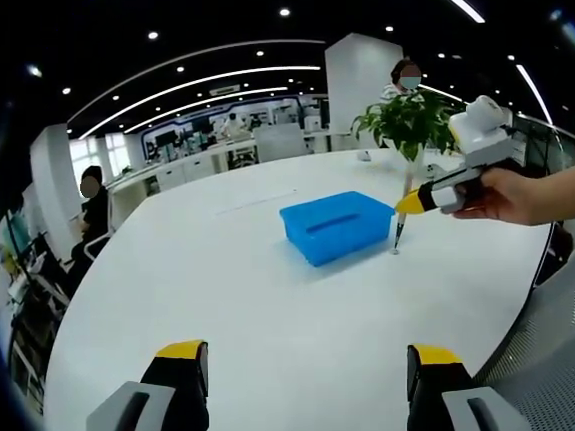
[request] am i right that the spot at pixel (360, 245) is further from camera than the spot at pixel (255, 187)
Format: JSON
[reply] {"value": false}
[request] Let me know the depth of the spot at pixel (415, 323). In metres, please. Format: JSON
[reply] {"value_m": 0.181}
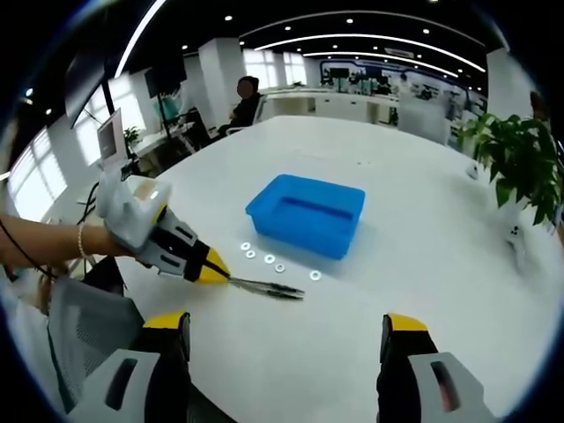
[request] am i right that the spot at pixel (372, 280) is further from camera than the spot at pixel (345, 161)
Format: JSON
[reply] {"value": false}
[request] Let me know the depth of the spot at pixel (277, 183). In metres, please. Format: JSON
[reply] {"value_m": 0.345}
